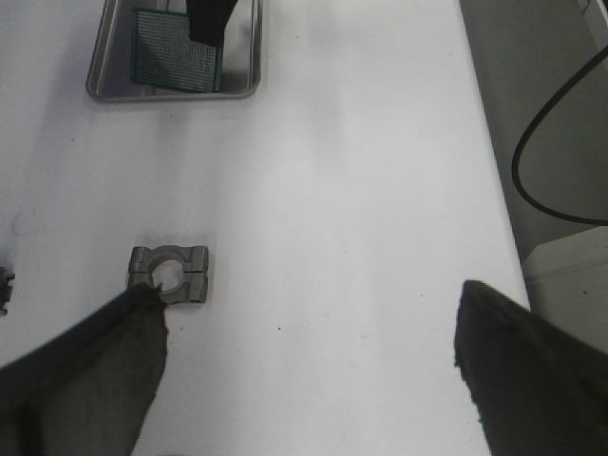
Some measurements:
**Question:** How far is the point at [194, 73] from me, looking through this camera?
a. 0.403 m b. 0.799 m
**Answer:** a.

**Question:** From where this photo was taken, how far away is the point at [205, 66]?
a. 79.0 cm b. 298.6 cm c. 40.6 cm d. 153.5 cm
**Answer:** c.

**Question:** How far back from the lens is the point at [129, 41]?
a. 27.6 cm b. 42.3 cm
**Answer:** b.

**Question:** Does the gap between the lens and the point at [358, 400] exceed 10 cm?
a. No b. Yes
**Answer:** b.

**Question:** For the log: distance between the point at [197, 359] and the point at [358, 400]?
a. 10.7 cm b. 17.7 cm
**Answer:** a.

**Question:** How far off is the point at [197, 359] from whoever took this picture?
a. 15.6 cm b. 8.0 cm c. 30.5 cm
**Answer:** c.

